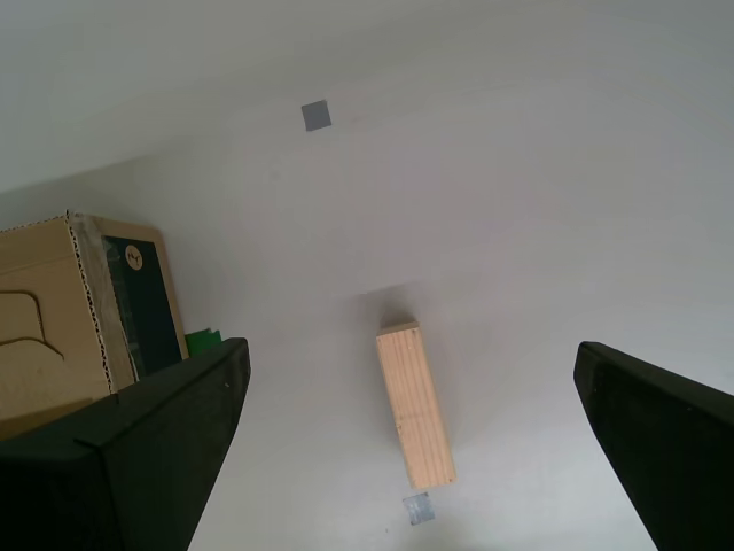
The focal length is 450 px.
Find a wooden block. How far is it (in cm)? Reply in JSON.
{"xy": [429, 462], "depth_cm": 35.0}
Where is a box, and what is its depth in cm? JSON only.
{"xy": [83, 278], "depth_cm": 29.2}
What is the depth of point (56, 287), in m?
0.426
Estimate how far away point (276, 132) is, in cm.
41.9
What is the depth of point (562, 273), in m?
0.404
